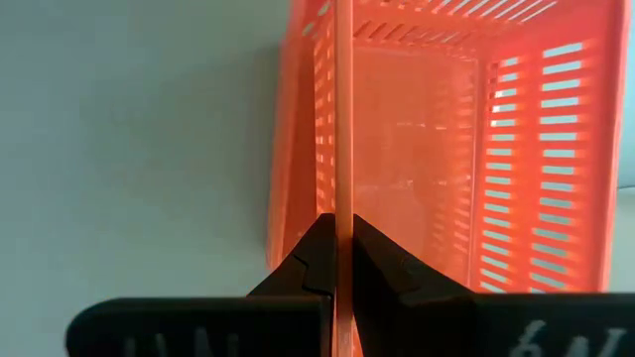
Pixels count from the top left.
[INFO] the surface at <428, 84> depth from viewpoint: 17.8 cm.
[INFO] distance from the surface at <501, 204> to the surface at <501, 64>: 7.8 cm.
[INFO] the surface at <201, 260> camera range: 17.5 cm.
